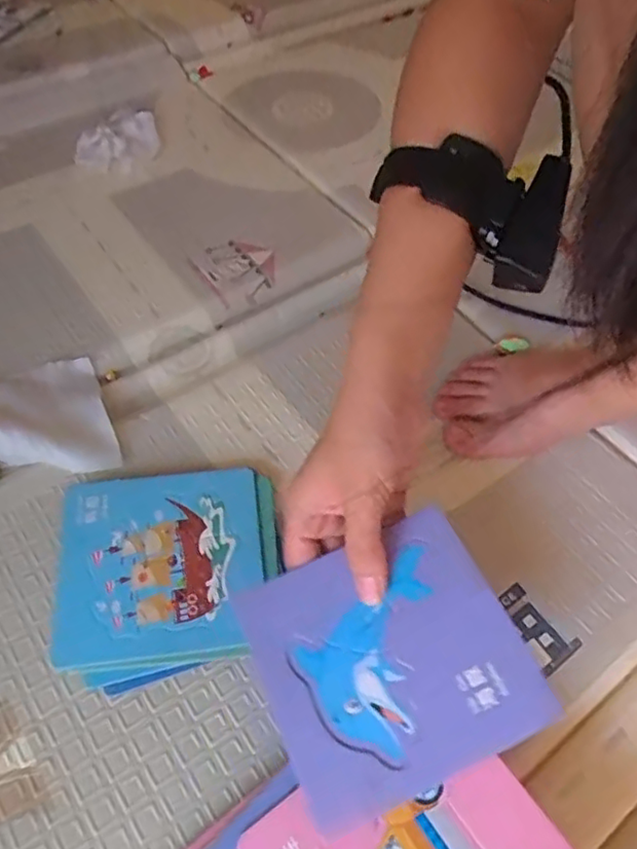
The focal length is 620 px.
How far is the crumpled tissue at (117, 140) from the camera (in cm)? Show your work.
Endpoints: (74, 162), (155, 121)
Actual span ≈ 9.2 cm
Apparent span = √((155 - 74)² + (162 - 121)²) = 91 px
Depth = focal length × actual span / apparent span = 620 × 9.2 / 91 = 62.7 cm
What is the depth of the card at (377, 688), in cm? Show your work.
Endpoints: (279, 732), (512, 621)
Actual span ≈ 12.9 cm
Apparent span = √((512 - 279)² + (732 - 621)²) = 258 px
Depth = focal length × actual span / apparent span = 620 × 12.9 / 258 = 31.0 cm
